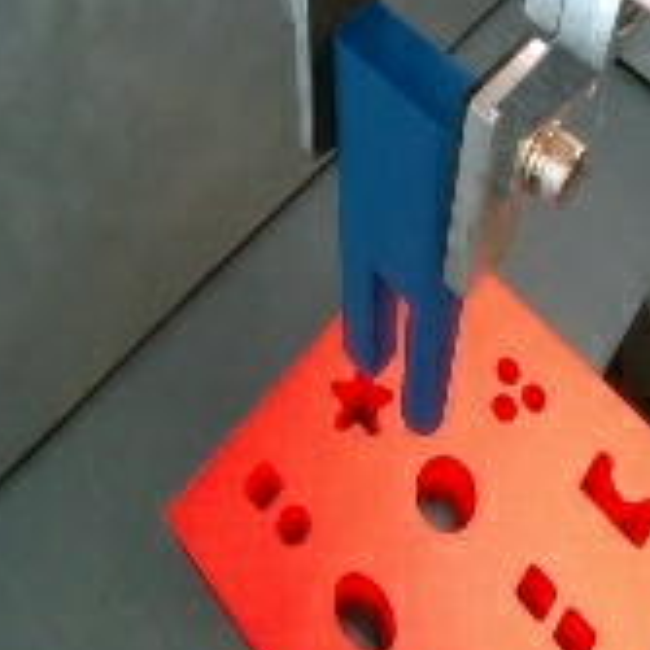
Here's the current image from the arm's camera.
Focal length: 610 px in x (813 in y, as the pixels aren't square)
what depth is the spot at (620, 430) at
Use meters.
0.362
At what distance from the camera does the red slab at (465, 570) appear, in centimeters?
33.2
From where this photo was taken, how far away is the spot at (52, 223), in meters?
0.402
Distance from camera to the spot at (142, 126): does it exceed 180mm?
Yes
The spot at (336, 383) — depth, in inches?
15.1
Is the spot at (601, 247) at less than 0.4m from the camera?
No
